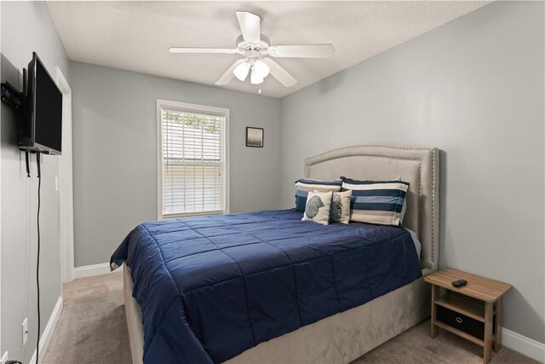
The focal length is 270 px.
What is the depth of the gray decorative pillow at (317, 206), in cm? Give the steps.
Endpoints: (331, 191), (324, 224)
Actual span ≈ 32.3 cm
Span in the image = sqrt((331 - 324)^2 + (224 - 191)^2) = 34 px
Depth = focal length * actual span / span in the image = 270 * 32.3 / 34 = 256.5 cm
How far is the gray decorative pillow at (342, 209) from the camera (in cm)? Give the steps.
Endpoints: (342, 191), (340, 223)
Actual span ≈ 29.7 cm
Span in the image = sqrt((342 - 340)^2 + (223 - 191)^2) = 32 px
Depth = focal length * actual span / span in the image = 270 * 29.7 / 32 = 250.6 cm
